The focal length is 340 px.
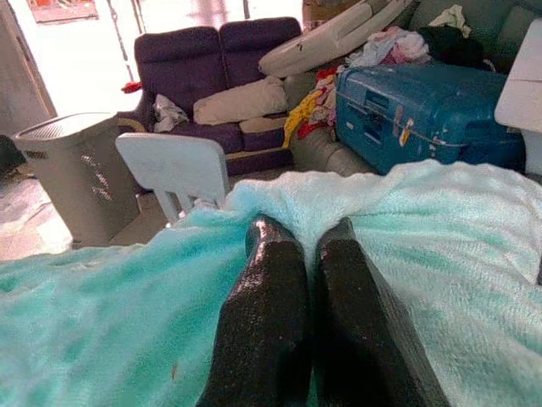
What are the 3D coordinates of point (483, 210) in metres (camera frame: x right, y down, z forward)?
(0.078, 0.004, 0.127)

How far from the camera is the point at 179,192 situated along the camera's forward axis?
3.339ft

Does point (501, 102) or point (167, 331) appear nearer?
point (167, 331)

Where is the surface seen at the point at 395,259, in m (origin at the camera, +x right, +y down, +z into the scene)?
(0.038, 0.019, 0.107)

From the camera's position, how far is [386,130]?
2.973ft

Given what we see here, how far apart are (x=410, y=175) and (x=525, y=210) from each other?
4.5 centimetres

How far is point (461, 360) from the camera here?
0.076 metres

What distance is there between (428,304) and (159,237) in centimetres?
8.7

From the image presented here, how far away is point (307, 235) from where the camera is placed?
3.39 inches

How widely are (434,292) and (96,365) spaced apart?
100 mm

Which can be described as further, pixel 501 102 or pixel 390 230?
pixel 501 102

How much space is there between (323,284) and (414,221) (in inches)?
2.52

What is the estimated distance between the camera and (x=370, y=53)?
1297mm

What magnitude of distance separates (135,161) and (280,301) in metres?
1.037

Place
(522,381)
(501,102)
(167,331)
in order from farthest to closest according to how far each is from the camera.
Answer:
(501,102) → (167,331) → (522,381)

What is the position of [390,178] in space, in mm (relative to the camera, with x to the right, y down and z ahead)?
(45, -8, 131)

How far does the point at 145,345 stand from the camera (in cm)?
9.7

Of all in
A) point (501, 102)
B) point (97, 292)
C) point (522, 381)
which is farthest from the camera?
point (501, 102)

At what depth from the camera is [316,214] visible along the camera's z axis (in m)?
0.092

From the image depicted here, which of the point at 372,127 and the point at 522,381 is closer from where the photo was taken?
the point at 522,381

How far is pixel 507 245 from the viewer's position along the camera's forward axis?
12.1 cm

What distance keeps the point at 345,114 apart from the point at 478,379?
1.139 meters

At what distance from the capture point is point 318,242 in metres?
0.085
